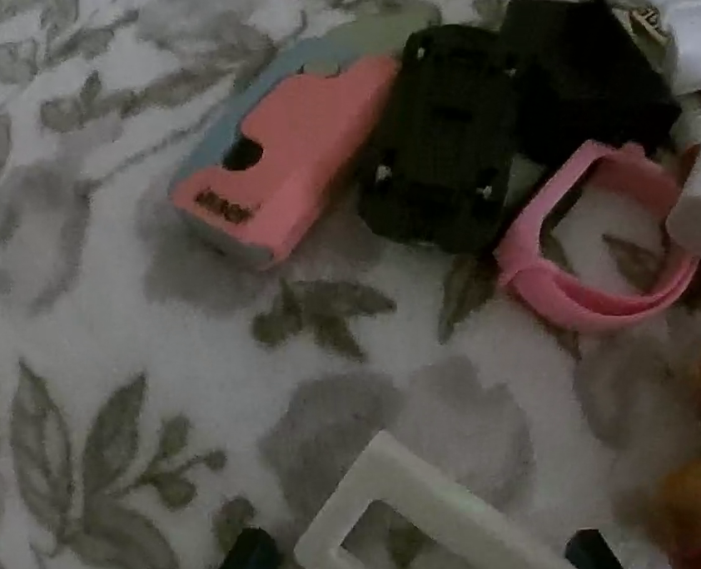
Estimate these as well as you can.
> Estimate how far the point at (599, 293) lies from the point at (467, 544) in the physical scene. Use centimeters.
6.9
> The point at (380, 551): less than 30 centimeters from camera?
yes
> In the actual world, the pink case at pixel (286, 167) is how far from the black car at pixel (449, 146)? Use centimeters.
4.0
